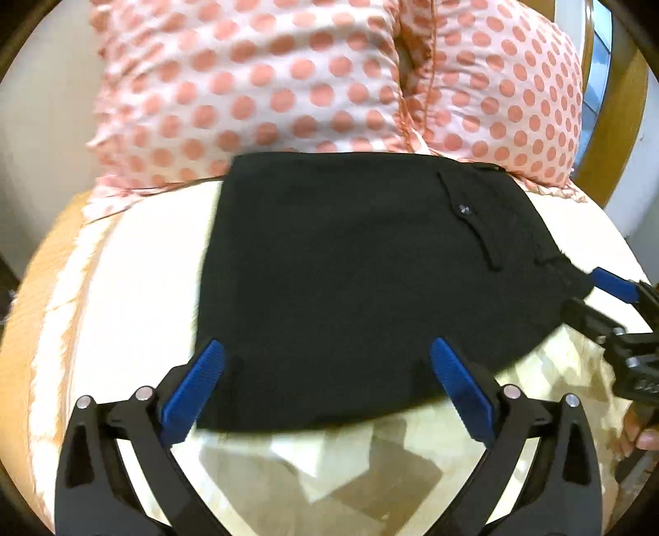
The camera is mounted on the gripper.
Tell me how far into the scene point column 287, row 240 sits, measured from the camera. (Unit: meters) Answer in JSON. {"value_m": 0.187}
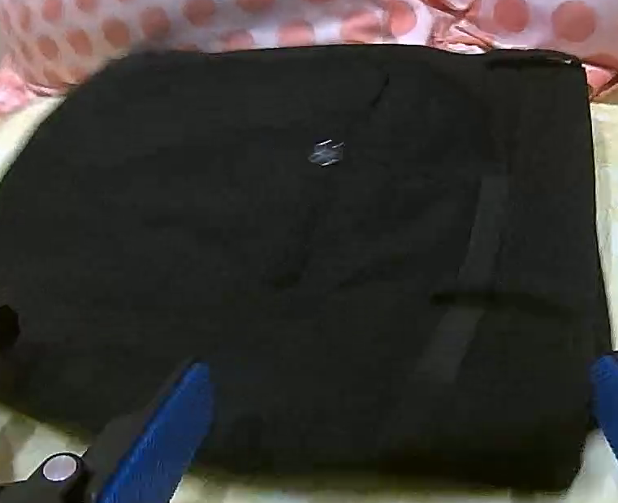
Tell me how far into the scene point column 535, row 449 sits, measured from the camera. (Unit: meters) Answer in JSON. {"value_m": 0.106}
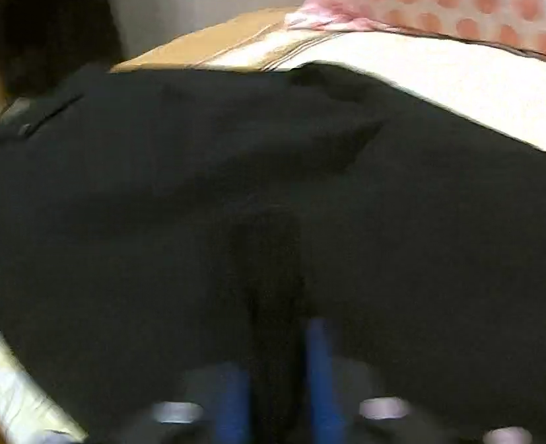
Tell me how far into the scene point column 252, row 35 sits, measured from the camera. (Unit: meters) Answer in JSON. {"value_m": 0.507}
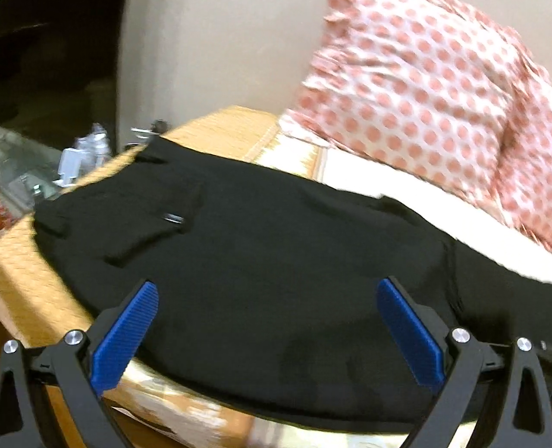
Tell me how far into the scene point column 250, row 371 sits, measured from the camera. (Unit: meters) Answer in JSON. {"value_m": 0.120}
